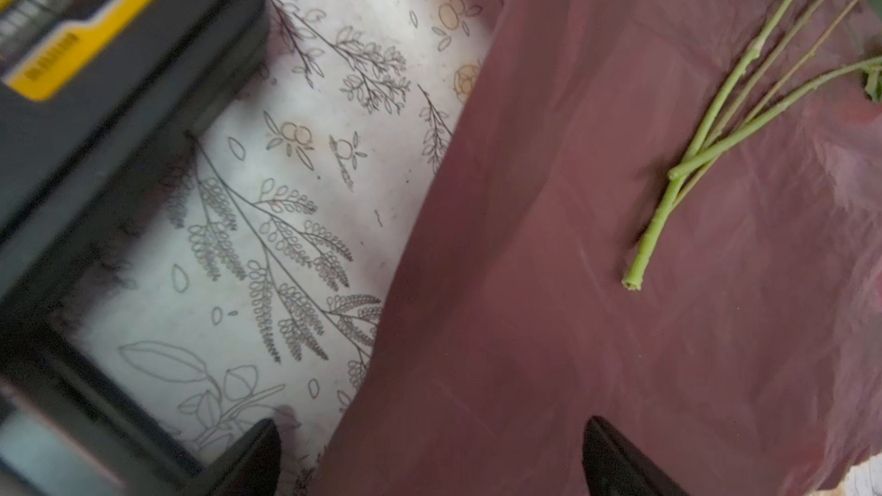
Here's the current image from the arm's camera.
(1) How should I move — left/right, up/down — so the gripper aims at the thorny stem @ <649, 239>?
A. left 10.4 centimeters and up 1.9 centimeters B. right 10.4 centimeters and up 1.9 centimeters
Solution: B
(2) Along the gripper's pointing direction, how far is the fingertip plane from the thorny stem @ <649, 239>?
A. 14.3 centimeters B. 8.0 centimeters C. 4.5 centimeters
Solution: B
